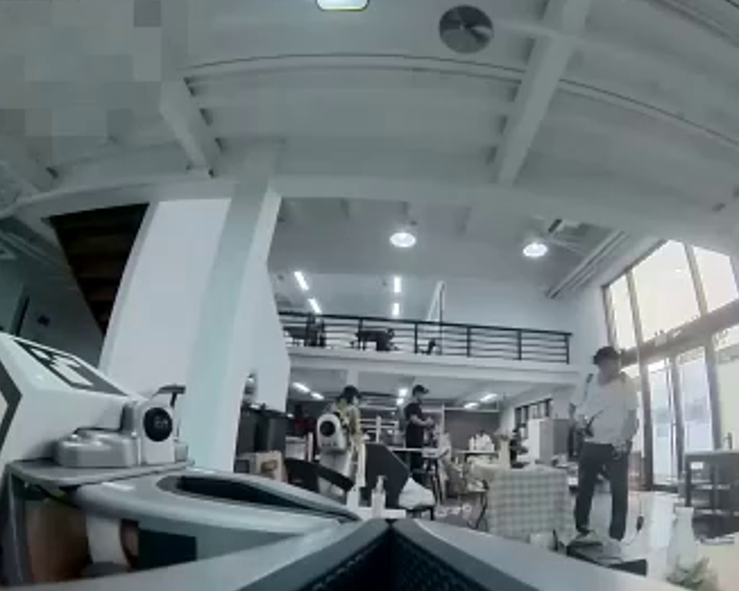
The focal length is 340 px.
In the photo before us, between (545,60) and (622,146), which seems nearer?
(545,60)

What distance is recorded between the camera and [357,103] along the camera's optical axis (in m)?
1.905

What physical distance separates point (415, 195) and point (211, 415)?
175.1 centimetres

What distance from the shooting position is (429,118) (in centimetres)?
195.0

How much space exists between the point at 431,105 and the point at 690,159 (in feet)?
5.716

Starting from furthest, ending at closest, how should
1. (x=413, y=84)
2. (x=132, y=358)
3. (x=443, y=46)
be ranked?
(x=132, y=358) > (x=413, y=84) > (x=443, y=46)

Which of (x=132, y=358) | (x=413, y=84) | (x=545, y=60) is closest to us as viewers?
(x=545, y=60)

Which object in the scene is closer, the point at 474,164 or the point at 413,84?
the point at 413,84

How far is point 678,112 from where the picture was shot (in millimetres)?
1446

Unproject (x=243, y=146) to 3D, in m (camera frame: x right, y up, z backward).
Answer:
(-0.857, 1.032, -2.259)

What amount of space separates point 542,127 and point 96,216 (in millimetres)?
3802

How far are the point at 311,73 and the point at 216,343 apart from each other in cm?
151.7

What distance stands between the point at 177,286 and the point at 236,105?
4.357 feet

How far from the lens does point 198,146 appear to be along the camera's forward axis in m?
2.023

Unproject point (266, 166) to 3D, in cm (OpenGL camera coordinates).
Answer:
(-66.0, 83.5, -215.9)

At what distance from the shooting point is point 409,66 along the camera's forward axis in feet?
5.432

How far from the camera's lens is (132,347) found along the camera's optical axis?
2.106 meters

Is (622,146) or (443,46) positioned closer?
(443,46)

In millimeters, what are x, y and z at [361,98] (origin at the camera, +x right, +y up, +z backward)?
(-58, 1129, -1878)

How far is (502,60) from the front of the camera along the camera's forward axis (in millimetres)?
1523

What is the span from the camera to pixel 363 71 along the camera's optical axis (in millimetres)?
1718

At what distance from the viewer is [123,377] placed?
6.625 ft

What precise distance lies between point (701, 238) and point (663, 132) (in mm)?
1013
